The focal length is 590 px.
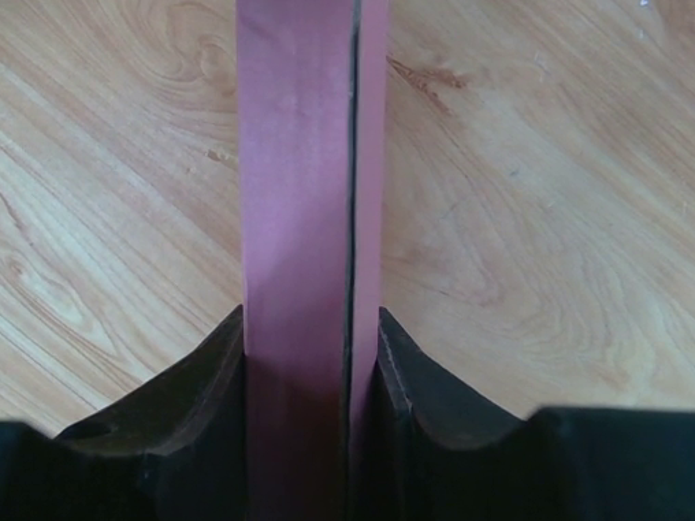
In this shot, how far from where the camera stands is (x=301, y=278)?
0.102 metres

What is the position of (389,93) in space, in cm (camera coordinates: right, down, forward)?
(1.2, -4.9, 17.4)

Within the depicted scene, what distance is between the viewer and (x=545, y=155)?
17.9 centimetres

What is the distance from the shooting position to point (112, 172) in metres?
0.178

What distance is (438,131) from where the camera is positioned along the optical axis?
0.580ft

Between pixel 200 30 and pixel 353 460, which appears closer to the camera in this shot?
pixel 353 460

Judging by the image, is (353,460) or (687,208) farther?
(687,208)

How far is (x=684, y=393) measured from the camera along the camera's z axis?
0.194m

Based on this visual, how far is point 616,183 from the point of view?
18.0 cm

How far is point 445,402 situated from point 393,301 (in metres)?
0.102

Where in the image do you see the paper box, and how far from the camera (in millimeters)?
[296,131], 97 millimeters

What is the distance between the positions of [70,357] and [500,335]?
0.141 m

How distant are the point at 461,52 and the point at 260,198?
10.0 centimetres

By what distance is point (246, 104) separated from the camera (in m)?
0.098

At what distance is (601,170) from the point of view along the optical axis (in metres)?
0.180

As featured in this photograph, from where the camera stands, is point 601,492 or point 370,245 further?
point 370,245

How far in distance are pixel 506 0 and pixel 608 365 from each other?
116 millimetres

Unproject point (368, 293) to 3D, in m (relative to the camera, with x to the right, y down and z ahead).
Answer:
(0.004, 0.006, 0.112)
